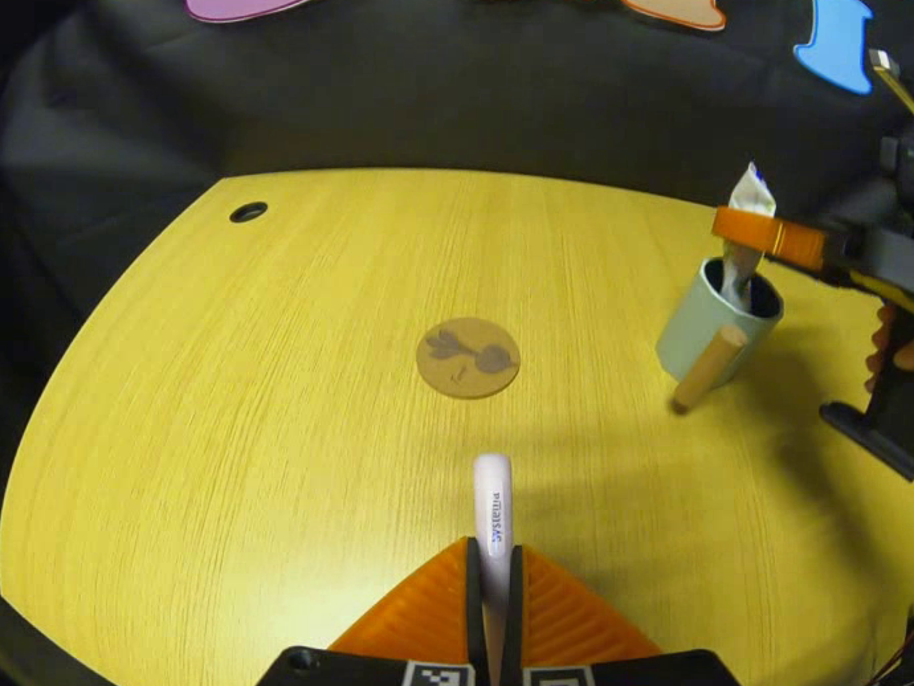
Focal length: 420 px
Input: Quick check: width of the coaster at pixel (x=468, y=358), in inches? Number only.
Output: 3.2
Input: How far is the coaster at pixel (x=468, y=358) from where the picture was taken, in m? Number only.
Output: 0.323
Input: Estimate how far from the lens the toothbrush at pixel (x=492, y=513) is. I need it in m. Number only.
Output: 0.142
